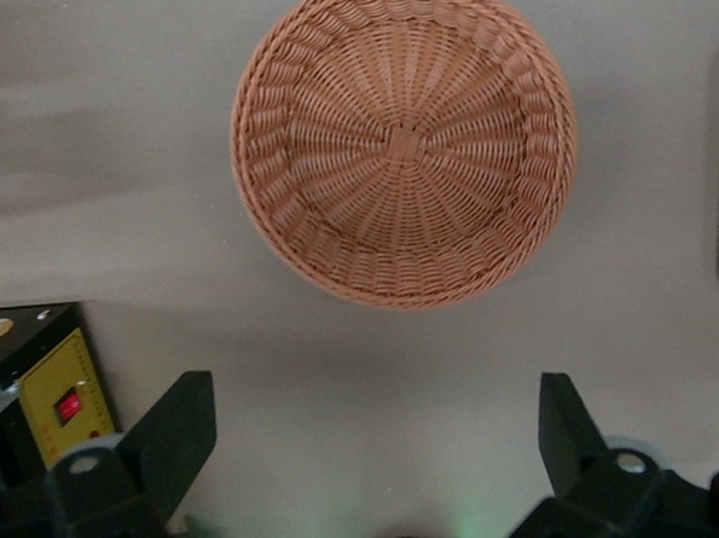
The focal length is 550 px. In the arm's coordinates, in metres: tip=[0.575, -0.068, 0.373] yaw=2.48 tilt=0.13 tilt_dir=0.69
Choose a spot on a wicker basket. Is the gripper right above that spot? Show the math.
Wicker basket: pixel (403, 140)
Going straight down, the gripper lands at: (417, 147)
Gap right in the picture ≈ -0.013 m
Gap up in the picture ≈ 0.007 m
Picture right, in the arm's axes = (cos(yaw), sin(yaw)) = (cos(2.48), sin(2.48)) = (-0.789, 0.614)
Picture up, in the arm's axes = (-sin(yaw), cos(yaw)) = (-0.614, -0.789)
Move = gap right × picture right + gap up × picture up = -0.013 × (-0.789, 0.614) + 0.007 × (-0.614, -0.789) = (0.006, -0.014) m
Target = tip + move = (0.575, -0.068) + (0.006, -0.014) = (0.581, -0.082) m
Distance to move = √(0.006² + (-0.014)²) = 0.015 m
Lined up (within 0.02 m)? 0.015 < 0.02, so yes
